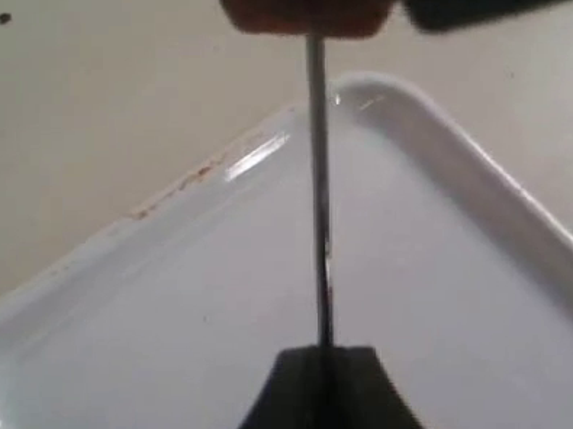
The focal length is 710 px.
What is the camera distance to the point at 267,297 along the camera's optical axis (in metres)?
0.235

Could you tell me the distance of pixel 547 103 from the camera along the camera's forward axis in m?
0.287

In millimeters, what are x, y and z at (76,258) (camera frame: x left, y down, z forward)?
(65, 14, 225)

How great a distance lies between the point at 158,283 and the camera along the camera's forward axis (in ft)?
0.760

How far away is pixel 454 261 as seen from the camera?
0.249m

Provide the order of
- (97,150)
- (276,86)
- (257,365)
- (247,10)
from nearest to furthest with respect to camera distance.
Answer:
(247,10), (257,365), (97,150), (276,86)

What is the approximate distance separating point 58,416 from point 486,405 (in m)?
0.132

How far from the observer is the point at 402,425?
0.292 ft

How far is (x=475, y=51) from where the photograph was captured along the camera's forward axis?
0.961 feet

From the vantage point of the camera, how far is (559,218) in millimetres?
265

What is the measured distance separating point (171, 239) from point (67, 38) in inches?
3.55

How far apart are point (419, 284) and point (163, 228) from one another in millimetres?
89

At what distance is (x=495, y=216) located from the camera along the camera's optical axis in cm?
25.8

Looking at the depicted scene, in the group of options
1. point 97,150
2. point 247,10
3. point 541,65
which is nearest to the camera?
point 247,10

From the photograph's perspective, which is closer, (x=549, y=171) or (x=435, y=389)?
(x=435, y=389)

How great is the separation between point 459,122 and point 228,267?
0.359 feet

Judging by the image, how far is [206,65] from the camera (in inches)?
10.69

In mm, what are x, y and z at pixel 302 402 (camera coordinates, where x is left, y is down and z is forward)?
(-2, 25, 96)

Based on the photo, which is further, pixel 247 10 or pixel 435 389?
pixel 435 389

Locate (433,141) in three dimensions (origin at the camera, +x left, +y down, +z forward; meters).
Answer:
(-0.055, -0.028, 0.267)

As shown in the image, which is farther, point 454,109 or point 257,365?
point 454,109

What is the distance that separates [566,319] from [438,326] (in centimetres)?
4.7

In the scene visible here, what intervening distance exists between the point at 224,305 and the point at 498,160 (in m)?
0.120
